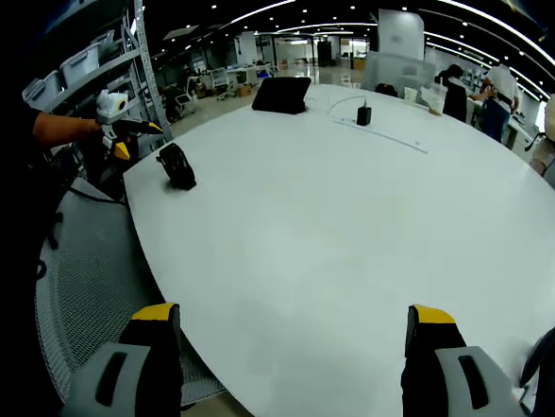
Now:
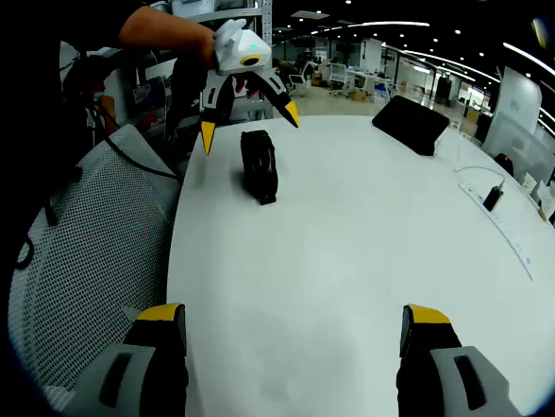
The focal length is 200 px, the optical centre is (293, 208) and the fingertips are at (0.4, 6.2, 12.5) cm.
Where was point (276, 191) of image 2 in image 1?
[194, 177]
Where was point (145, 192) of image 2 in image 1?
[108, 217]
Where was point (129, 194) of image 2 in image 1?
[99, 220]
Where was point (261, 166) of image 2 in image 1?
[179, 164]
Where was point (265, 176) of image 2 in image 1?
[184, 172]
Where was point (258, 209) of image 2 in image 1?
[188, 194]
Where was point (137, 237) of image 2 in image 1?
[115, 247]
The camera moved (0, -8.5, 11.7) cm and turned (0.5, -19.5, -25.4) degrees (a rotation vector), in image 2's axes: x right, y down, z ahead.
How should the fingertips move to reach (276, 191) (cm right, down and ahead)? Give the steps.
Same point in image 1: (194, 177)
Lens distortion: too large to triangulate
Depth by eye: about 29.2 cm
Right of the camera = (x - centre x) * depth / focal length = (276 - 293) * 29.2 / 200 = -2.5 cm
Down from the camera = (y - centre y) * depth / focal length = (191 - 208) * 29.2 / 200 = -2.5 cm
From the fingertips = (right, down, depth) - fingertips = (-2.5, -2.5, 29.2) - (0.4, 6.2, 12.5) = (-2.9, -8.7, 16.7) cm
Between the fingers? no
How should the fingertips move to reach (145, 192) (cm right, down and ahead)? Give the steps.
Same point in image 1: (108, 217)
Lens distortion: too large to triangulate
Depth by eye: about 24.3 cm
Right of the camera: about -22.3 cm
Down from the camera: about -2.4 cm
From the fingertips = (right, down, depth) - fingertips = (-22.3, -2.4, 24.3) - (0.4, 6.2, 12.5) = (-22.7, -8.6, 11.8) cm
Between the fingers? no
